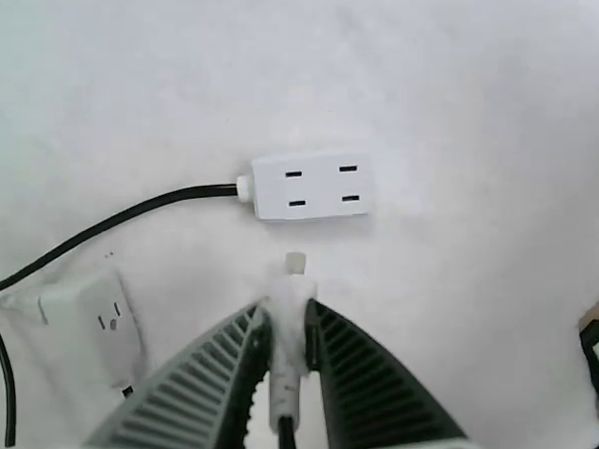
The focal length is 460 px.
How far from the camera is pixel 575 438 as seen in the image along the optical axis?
9.58 inches

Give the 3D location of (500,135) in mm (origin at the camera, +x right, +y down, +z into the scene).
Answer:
(81, -36, 188)

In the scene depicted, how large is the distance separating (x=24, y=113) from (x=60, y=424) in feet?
0.53

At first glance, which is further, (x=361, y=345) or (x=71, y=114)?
(x=71, y=114)

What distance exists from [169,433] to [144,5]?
0.15 metres

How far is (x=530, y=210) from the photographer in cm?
19.9

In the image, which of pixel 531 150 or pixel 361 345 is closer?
pixel 361 345

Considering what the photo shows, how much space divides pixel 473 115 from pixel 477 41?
1.08 inches

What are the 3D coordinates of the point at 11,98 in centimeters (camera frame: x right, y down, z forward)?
(-11.5, -5.1, 18.3)

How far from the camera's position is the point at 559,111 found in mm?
184

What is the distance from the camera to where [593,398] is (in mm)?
234

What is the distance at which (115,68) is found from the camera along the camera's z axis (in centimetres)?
17.9

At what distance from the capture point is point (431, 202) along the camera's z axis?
19.8cm

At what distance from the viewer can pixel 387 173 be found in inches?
7.61

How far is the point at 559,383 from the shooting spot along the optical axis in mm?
231
